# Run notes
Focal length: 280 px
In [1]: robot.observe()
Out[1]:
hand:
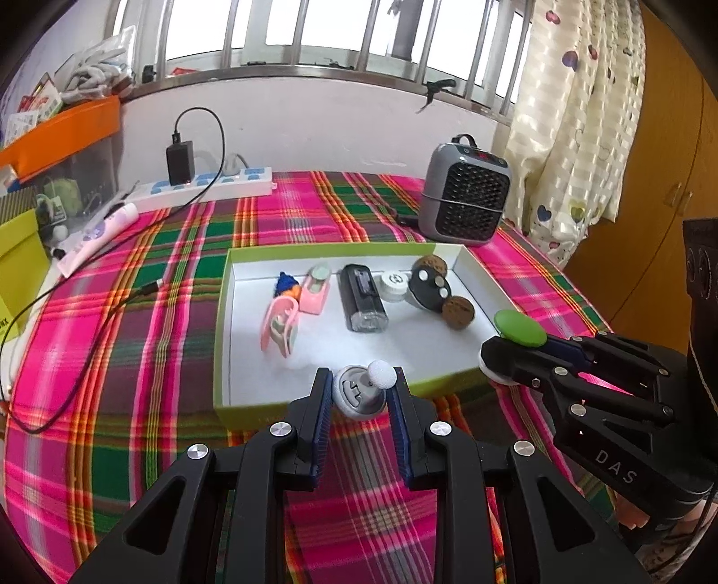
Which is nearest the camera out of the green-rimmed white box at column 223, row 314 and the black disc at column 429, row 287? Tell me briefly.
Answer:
The green-rimmed white box is nearer the lens.
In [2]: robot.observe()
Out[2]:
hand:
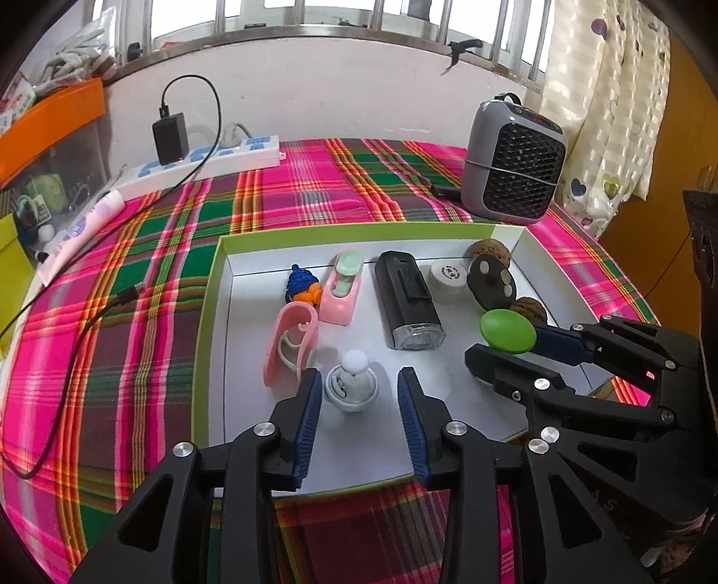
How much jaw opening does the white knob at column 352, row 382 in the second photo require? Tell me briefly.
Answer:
Just about 2.5 cm.
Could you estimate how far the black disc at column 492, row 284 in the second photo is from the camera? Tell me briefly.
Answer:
Looks like 17.3 cm.
